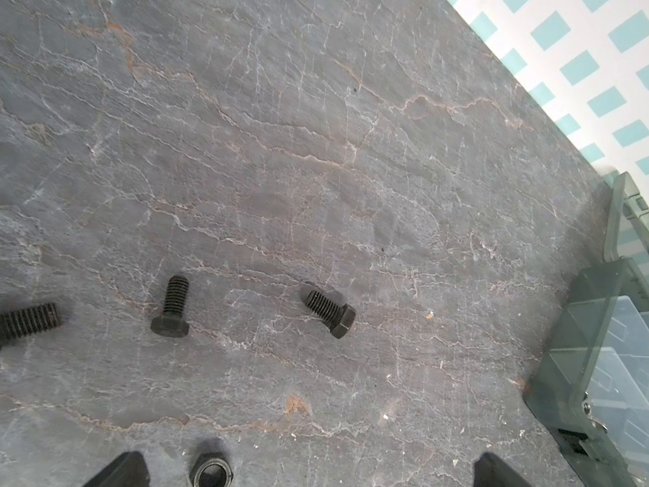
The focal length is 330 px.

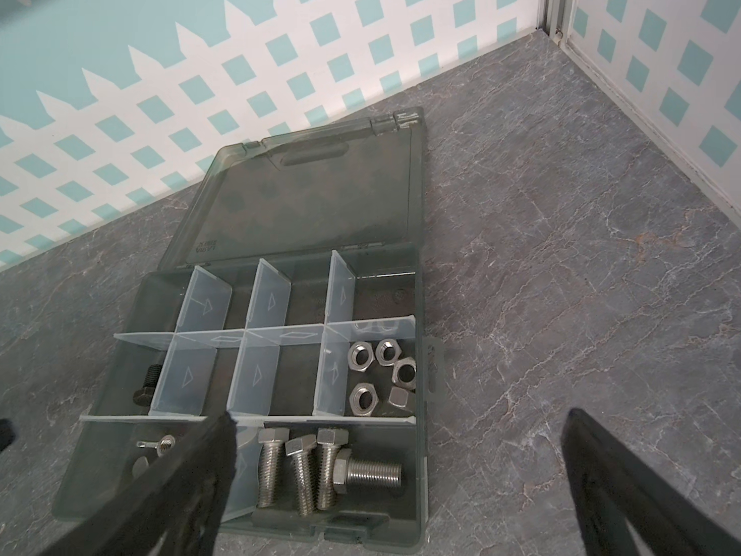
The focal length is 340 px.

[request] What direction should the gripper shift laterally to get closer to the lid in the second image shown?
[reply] Left.
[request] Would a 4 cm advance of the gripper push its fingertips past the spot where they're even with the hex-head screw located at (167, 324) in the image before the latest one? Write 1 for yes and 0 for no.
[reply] 0
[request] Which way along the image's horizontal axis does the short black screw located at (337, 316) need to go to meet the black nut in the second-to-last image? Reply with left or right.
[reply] Left.
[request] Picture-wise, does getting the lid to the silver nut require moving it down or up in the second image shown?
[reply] Down.
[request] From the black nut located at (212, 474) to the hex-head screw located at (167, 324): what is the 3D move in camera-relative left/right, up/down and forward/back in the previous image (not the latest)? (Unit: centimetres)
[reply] Left 2.2 cm, up 8.2 cm, back 1.0 cm.
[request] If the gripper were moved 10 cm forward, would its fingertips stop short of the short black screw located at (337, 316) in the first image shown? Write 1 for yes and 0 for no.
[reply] 1
